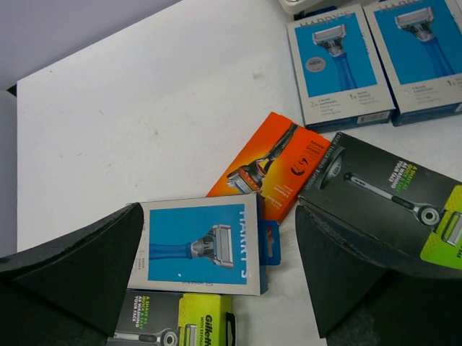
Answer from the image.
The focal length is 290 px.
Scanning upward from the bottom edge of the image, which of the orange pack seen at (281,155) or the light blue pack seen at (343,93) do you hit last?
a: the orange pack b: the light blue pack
b: the light blue pack
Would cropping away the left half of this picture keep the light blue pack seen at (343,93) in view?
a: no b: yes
b: yes
